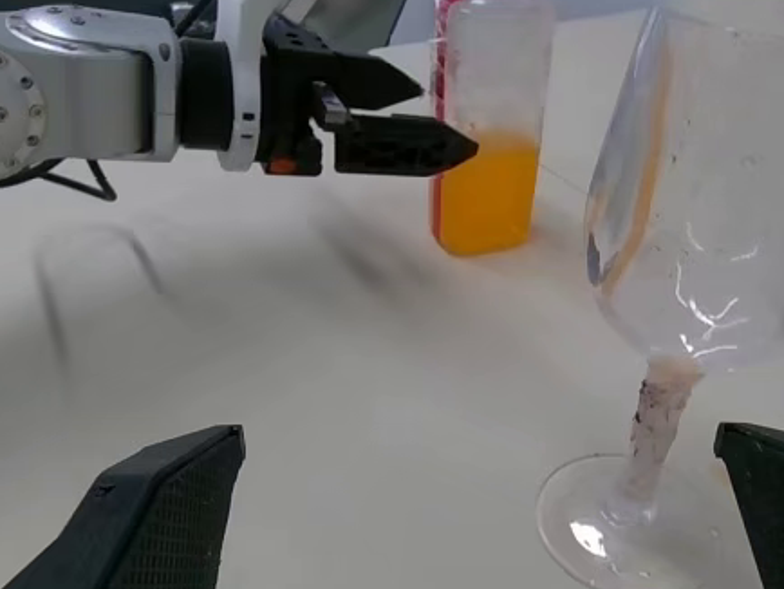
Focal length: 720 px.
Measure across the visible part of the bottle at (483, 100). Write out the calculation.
Physical size ~ 5.6 cm
Endpoints: (433, 97), (545, 104)
Apparent size = sqrt((545 - 433)**2 + (104 - 97)**2) = 112 px
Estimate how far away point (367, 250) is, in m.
0.371
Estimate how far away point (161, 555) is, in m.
0.073
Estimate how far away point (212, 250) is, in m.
0.373
